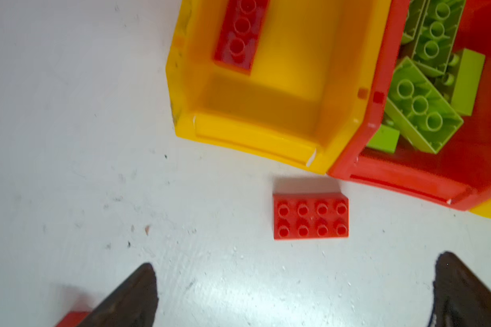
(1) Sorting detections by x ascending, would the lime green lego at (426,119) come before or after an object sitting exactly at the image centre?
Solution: after
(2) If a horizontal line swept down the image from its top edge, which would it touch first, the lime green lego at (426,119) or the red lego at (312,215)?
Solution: the lime green lego
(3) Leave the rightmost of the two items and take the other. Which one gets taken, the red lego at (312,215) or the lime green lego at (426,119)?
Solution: the red lego
